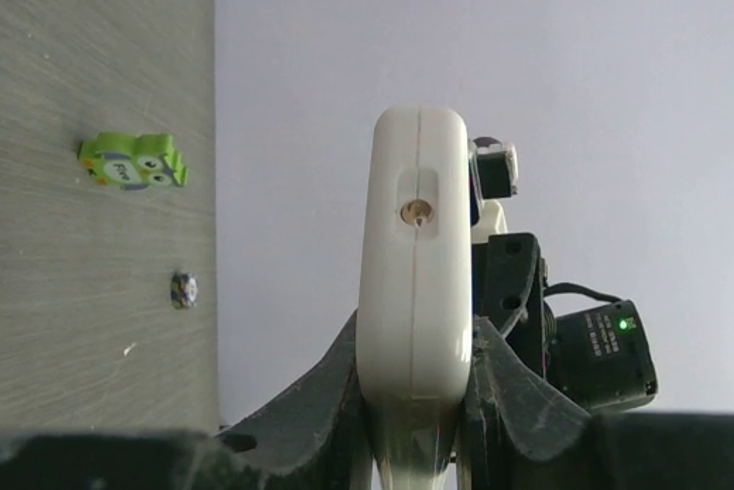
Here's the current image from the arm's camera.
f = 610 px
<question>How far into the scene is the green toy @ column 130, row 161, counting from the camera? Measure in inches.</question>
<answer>Roughly 18.5in.</answer>
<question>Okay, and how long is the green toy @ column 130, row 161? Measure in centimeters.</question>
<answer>I'd put the green toy @ column 130, row 161 at 7.6cm.</answer>
